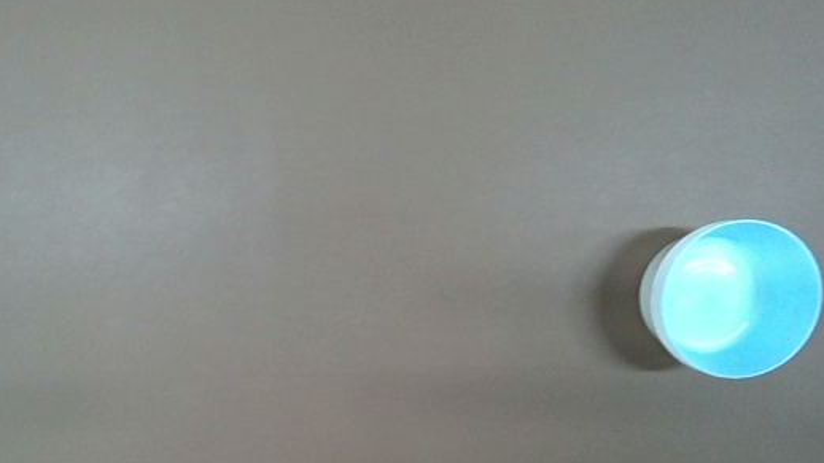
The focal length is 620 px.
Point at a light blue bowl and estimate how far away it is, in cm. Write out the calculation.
Pixel: (734, 293)
Opposite edges: (700, 230), (770, 369)
Size in the image = √((770 - 700)² + (369 - 230)²) = 156 px
Actual size ≈ 12.1 cm
Distance from the camera = focal length · actual size / size in the image = 620 · 12.1 / 156 = 48.1 cm
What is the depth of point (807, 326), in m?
0.47
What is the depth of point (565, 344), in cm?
52.0
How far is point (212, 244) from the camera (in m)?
0.52
